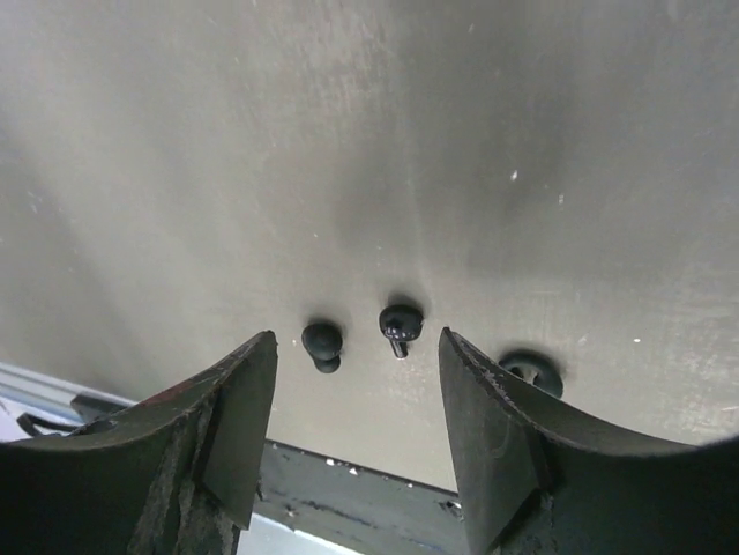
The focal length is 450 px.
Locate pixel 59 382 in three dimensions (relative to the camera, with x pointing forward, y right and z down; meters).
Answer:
(0.421, -0.291, 0.095)

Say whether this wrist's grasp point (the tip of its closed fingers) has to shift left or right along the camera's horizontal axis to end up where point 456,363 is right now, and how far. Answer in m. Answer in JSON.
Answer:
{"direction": "right", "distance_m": 0.027}

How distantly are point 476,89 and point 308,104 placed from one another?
5.6 centimetres

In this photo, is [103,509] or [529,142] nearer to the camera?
[103,509]

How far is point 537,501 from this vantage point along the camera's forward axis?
2.59 inches

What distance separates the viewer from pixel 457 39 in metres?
0.12

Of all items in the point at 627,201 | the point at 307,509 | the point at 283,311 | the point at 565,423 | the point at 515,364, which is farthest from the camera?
the point at 307,509

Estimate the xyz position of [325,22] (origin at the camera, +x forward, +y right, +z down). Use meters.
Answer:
(0.134, -0.013, -0.077)

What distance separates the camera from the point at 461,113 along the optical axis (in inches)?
5.28

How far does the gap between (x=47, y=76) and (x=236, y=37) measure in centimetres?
10.5

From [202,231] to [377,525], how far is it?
0.23 meters

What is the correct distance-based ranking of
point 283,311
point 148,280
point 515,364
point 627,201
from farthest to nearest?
point 148,280 > point 283,311 > point 515,364 > point 627,201

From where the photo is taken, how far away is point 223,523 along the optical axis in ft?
0.30

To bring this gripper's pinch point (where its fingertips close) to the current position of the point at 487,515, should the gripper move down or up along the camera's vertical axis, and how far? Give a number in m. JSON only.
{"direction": "down", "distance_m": 0.027}

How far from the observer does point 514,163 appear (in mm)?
136

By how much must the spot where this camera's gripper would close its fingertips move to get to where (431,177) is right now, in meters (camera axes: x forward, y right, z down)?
(0.001, 0.024, -0.054)

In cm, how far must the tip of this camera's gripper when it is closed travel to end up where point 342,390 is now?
10.2

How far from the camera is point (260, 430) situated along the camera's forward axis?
124 millimetres

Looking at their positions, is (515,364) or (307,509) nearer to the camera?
(515,364)

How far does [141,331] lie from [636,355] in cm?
27.9

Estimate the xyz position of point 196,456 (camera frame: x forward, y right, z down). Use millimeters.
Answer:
(76, -29, 30)

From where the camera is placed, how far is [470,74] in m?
0.13

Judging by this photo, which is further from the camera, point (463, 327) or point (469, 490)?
point (463, 327)

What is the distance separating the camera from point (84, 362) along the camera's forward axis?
36.7 centimetres

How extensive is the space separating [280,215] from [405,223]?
55mm

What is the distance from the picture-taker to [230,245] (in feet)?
0.69

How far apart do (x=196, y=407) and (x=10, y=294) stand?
0.36 metres
